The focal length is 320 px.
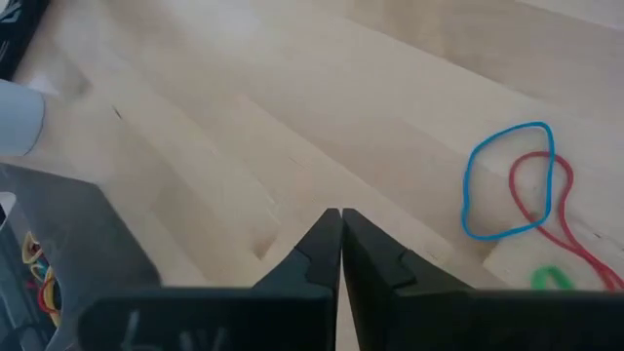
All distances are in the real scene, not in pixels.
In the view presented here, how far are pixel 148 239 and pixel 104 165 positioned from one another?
0.116 m

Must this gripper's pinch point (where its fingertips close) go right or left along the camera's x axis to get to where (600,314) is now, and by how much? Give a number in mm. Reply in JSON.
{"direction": "right", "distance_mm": 21}

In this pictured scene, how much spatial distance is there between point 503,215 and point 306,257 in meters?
0.147

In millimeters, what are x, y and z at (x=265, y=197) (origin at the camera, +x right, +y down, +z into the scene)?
(-35, 17, 245)

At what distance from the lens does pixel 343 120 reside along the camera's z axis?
0.738 feet

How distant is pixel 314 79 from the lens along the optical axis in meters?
0.241

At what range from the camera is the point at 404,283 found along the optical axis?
6.1 centimetres

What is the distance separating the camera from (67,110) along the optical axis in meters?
0.404

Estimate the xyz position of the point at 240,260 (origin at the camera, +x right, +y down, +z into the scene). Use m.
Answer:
(-0.055, 0.066, 0.246)

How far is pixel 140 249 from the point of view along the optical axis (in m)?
0.299

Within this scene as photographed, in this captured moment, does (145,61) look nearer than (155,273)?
No

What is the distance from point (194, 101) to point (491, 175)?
9.99 inches

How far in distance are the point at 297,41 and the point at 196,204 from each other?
162mm

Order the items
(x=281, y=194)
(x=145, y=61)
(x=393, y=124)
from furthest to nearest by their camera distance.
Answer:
(x=145, y=61) > (x=281, y=194) > (x=393, y=124)

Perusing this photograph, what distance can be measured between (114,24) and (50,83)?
0.475ft

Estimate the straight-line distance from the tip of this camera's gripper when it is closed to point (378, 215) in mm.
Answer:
99

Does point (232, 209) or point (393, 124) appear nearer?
point (393, 124)

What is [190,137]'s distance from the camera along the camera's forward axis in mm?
293

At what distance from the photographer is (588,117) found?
0.530 feet

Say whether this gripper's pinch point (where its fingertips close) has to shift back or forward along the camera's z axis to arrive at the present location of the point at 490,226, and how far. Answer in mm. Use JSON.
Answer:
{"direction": "forward", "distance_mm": 65}

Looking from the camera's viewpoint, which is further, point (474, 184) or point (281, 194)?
point (281, 194)

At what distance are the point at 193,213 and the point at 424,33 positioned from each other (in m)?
0.229

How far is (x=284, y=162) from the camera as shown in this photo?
242 mm

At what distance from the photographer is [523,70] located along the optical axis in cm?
17.9

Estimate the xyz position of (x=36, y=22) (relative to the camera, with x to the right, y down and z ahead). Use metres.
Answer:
(-0.415, -0.230, 0.476)

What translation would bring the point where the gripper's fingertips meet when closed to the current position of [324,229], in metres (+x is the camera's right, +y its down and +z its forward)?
(-0.007, -0.004, -0.022)

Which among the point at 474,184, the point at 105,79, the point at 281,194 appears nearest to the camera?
the point at 474,184
